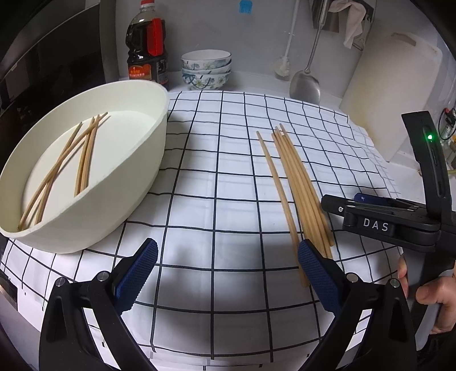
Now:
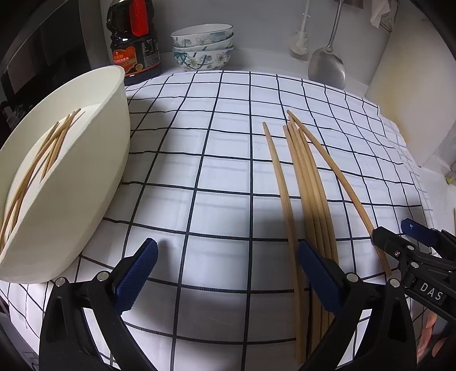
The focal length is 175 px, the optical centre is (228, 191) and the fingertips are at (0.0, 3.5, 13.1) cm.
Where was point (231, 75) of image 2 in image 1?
[230, 94]
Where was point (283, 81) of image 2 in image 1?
[269, 99]
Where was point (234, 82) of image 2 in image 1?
[232, 101]
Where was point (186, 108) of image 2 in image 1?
[199, 119]
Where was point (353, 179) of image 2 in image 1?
[323, 168]
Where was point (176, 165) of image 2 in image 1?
[200, 158]
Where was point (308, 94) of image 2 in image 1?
[289, 110]
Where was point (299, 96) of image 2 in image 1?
[282, 111]
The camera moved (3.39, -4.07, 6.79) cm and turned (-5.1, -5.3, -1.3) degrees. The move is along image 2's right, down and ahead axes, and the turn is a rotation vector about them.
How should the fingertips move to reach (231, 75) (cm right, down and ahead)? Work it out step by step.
In image 1: (230, 94)
Lens distortion: large, but it has little effect on this depth
Corrected for the turn = (230, 94) rotated by (5.1, 5.3, 1.3) degrees = (249, 72)
Disparity in x = 249 - 231 = 18 px
Pixels from centre = 249 - 228 = 21 px
Depth = (focal length · move right - pixels from centre · move ahead) / disparity = (175 · 3.39 - 21 · 6.79) / 18 = (593.25 - 142.59) / 18 = 450.66 / 18 = 25.0 cm
Right of the camera ≈ 0.6 cm
Down from the camera ≈ -19.6 cm
From the fingertips = (right, down, depth) - fingertips = (0.6, -19.6, 25.0) - (0.0, 3.5, 13.1) = (0.6, -23.1, 11.9) cm
Between the fingers? no
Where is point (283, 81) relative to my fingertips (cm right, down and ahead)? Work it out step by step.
In image 1: (269, 99)
Lens distortion: too large to triangulate
Depth ≈ 24.7 cm
Right of the camera ≈ 9.5 cm
Down from the camera ≈ -18.8 cm
From the fingertips = (right, down, depth) - fingertips = (9.5, -18.8, 24.7) - (0.0, 3.5, 13.1) = (9.5, -22.3, 11.6) cm
Between the fingers? no
